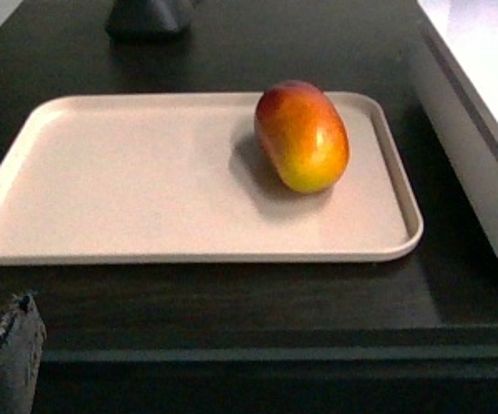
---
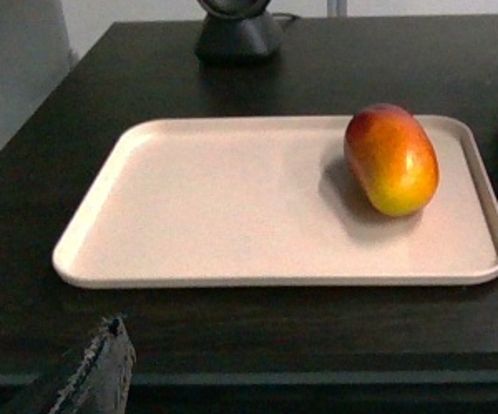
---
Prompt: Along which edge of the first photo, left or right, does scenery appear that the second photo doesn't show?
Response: right

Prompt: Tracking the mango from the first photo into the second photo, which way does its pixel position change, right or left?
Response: right

